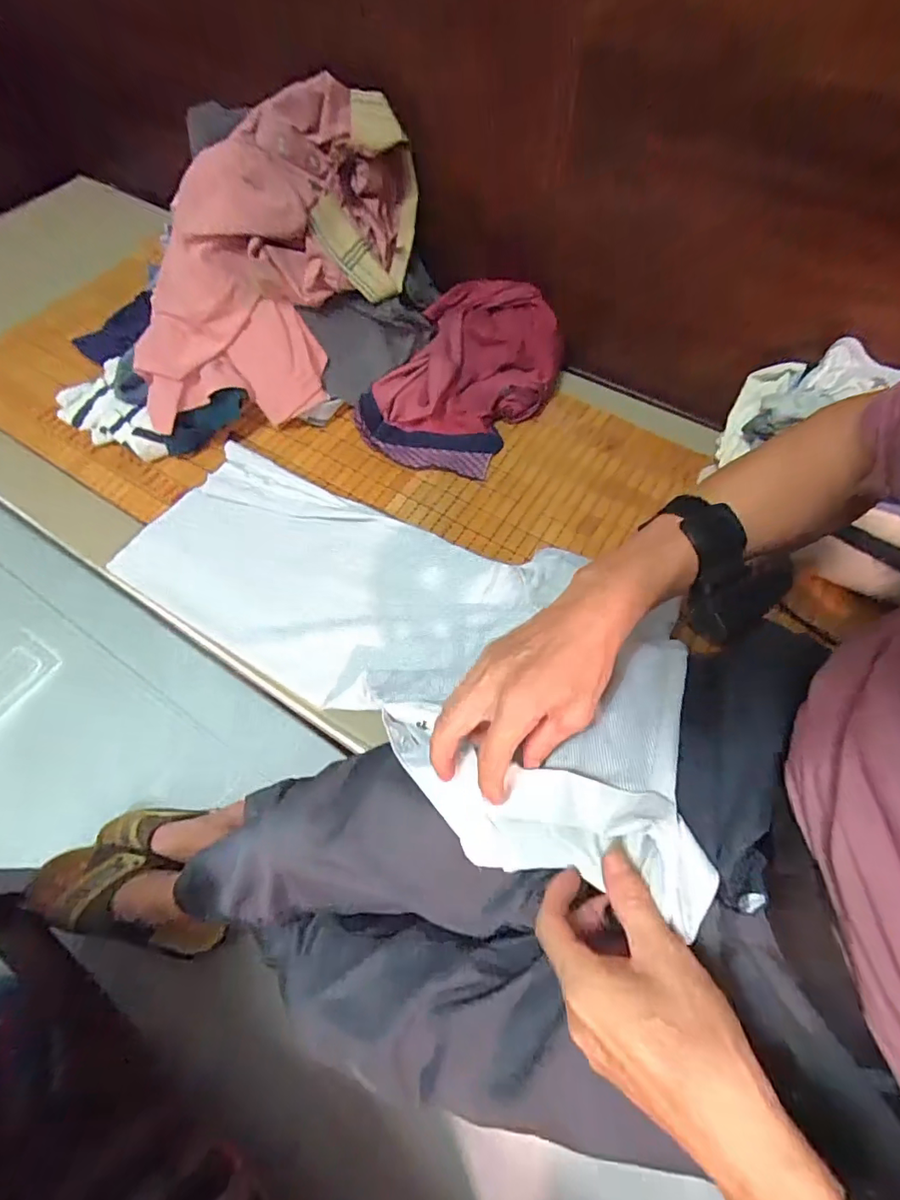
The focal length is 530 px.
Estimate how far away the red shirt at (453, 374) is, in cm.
69.9
